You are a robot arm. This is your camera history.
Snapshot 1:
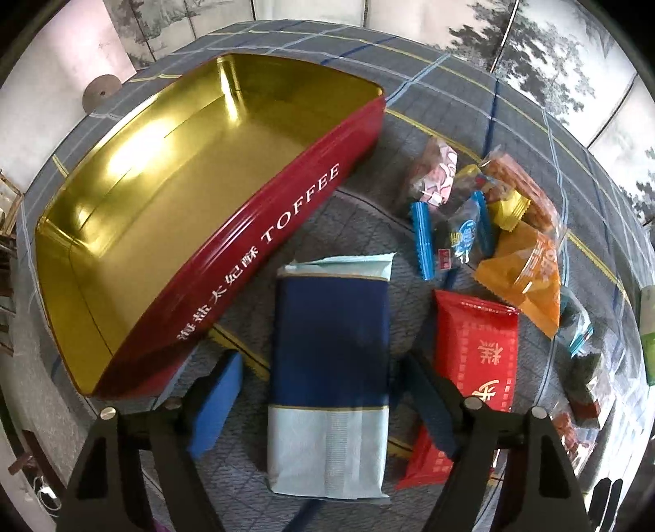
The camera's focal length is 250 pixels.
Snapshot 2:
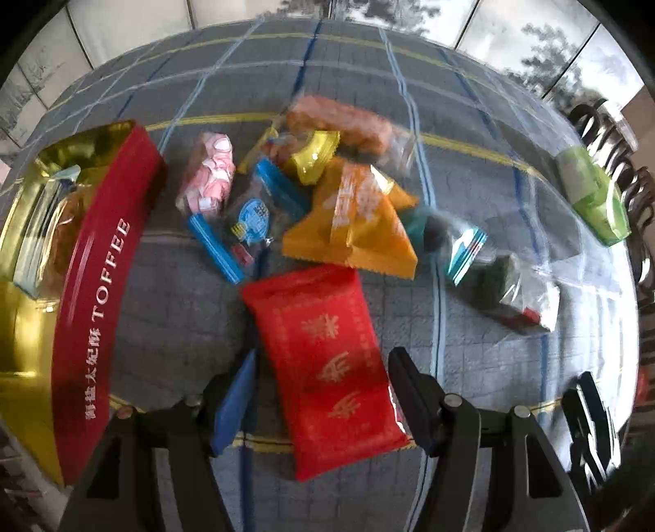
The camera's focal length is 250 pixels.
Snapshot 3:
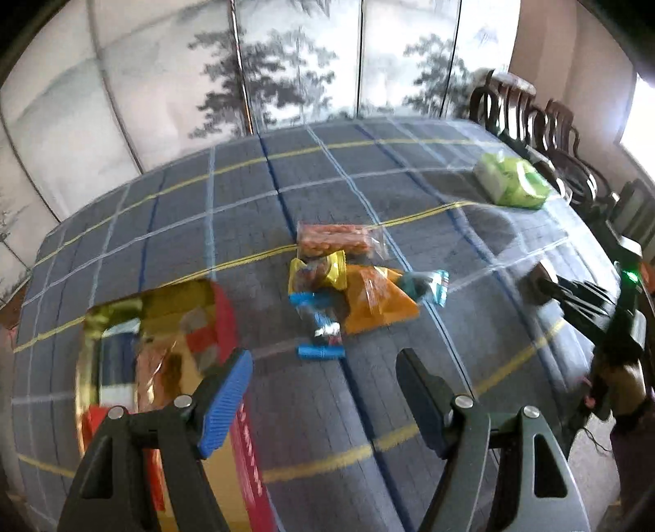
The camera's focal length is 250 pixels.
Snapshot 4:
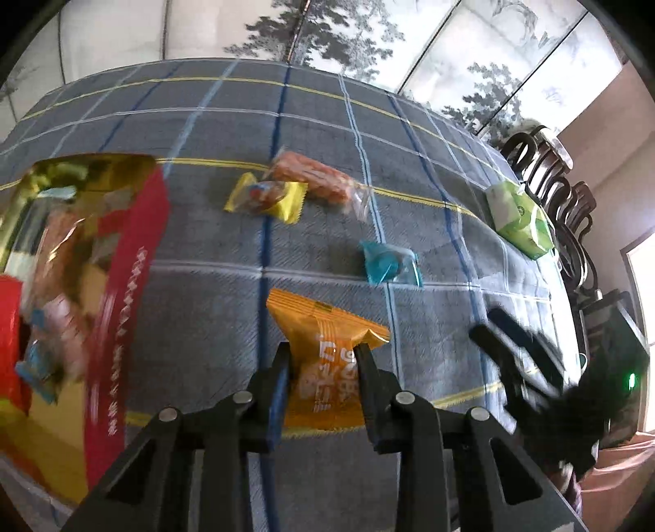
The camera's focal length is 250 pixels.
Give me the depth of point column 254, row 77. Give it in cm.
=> Somewhere near 29.4 cm.
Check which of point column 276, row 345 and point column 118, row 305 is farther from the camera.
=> Point column 276, row 345 sits farther back.
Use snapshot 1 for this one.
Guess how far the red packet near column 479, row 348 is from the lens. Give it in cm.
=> Somewhere near 10.7 cm.
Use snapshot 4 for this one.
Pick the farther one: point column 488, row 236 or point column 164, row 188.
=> Point column 488, row 236 is further.
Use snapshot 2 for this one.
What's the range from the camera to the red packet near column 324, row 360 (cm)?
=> Depth: 11.5 cm.
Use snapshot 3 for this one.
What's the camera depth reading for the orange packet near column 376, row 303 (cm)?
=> 21.3 cm.
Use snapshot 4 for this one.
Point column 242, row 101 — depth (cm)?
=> Point column 242, row 101 sits about 25.6 cm away.
